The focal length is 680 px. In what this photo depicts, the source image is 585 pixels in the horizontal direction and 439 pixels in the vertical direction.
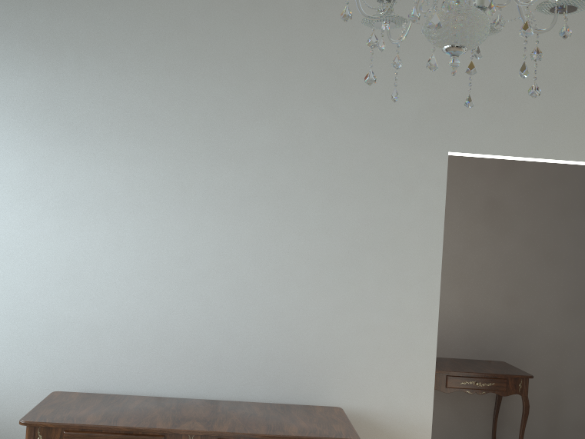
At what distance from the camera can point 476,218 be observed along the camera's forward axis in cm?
528

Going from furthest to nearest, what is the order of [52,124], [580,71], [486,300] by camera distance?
[486,300] > [580,71] > [52,124]

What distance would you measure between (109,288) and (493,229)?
122 inches

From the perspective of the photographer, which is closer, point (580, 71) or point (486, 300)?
point (580, 71)

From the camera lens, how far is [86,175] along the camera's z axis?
3.46 meters

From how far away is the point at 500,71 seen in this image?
3.64 metres

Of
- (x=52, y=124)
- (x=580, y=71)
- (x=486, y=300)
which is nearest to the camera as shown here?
(x=52, y=124)

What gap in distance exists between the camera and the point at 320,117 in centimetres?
356

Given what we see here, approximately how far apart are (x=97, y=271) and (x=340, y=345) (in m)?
1.31

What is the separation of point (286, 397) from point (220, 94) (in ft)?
5.26

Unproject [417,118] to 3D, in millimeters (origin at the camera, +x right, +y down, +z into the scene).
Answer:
(654, -533, 3604)

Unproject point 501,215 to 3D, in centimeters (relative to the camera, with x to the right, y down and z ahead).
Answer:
(161, -3, 530)

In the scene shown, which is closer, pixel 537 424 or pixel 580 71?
pixel 580 71

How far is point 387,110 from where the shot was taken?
3.59m

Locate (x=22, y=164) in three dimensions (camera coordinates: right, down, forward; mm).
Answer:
(-1376, -279, 3433)

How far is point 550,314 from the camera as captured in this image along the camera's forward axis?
17.4 ft

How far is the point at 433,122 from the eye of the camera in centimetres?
361

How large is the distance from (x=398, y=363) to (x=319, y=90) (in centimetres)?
148

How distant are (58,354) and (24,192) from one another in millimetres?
838

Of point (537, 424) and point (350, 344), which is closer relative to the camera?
point (350, 344)

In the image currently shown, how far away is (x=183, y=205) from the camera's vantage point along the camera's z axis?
11.5ft

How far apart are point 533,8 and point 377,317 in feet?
6.05

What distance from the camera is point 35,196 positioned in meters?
3.43
